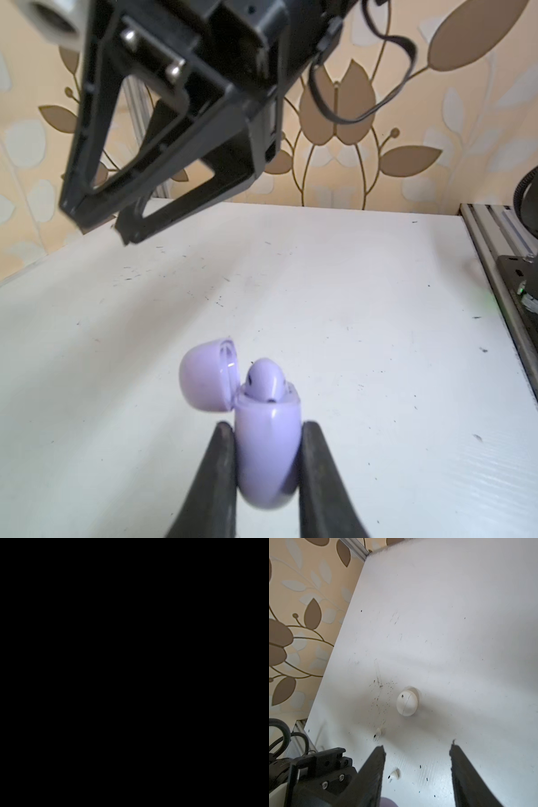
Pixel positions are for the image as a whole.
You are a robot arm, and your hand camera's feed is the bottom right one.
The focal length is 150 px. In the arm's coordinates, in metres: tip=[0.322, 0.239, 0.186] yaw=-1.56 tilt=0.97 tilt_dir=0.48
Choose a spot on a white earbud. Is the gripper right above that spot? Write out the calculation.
White earbud: at (378, 732)
Spot straight below the gripper: (478, 739)
Offset right in the picture ≈ -0.218 m
Offset up in the picture ≈ 0.009 m
Picture right, in the arm's axes = (cos(yaw), sin(yaw)) = (cos(-1.56), sin(-1.56)) = (0.011, -1.000)
Picture up, in the arm's axes = (-sin(yaw), cos(yaw)) = (1.000, 0.011)
Move = offset right × picture right + offset up × picture up = -0.218 × (0.011, -1.000) + 0.009 × (1.000, 0.011) = (0.007, 0.218) m
Target = tip + move = (0.322, 0.239) + (0.007, 0.218) = (0.329, 0.457) m
Length of the move = √(0.007² + 0.218²) = 0.218 m
Lined up (within 0.02 m)? 0.218 ≥ 0.02, so no
